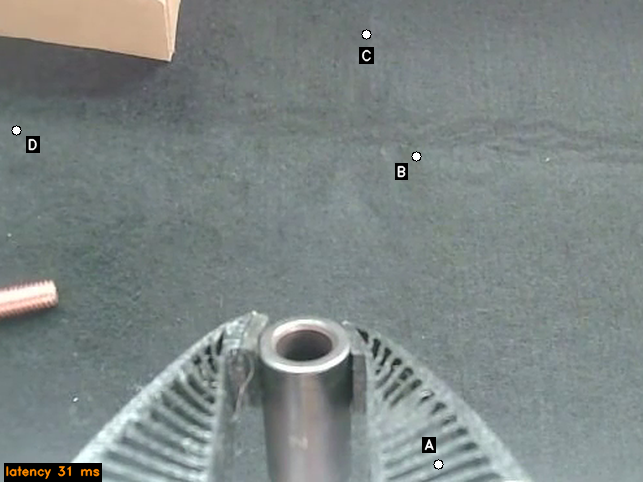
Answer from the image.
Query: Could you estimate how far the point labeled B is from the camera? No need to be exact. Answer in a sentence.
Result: In this image, the depth of the point labeled B is roughly 26 centimetres.
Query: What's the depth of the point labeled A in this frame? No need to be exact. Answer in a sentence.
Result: From the viewpoint of this photo, the point labeled A is 9 centimetres away.
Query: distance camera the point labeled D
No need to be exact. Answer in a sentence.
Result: The estimated depth of the point labeled D from the camera is 23 centimetres.
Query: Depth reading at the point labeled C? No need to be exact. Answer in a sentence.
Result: The point labeled C sits 27 centimetres from the camera.
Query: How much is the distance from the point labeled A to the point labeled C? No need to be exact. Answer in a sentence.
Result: The point labeled A and the point labeled C sit about 22 centimetres from each other.
